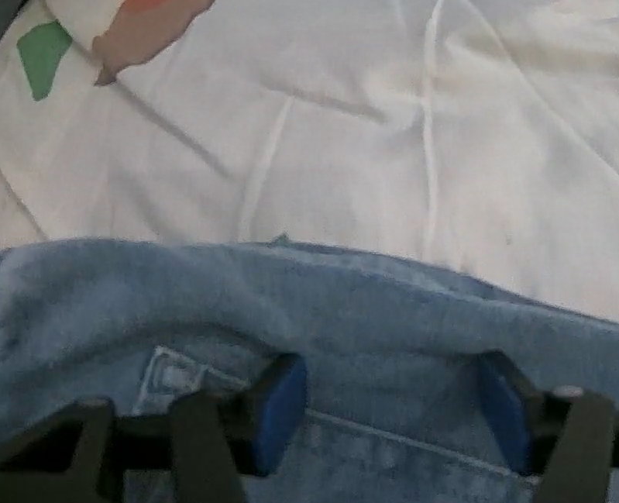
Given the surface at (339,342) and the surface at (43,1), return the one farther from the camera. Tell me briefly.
The surface at (43,1), by depth.
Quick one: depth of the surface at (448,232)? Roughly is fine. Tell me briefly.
165 millimeters.
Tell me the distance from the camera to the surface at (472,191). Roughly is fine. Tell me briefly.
Somewhere near 170 millimeters.
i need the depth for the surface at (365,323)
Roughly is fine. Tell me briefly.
Depth: 137 millimeters.
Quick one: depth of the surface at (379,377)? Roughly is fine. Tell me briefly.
About 137 millimeters from the camera.
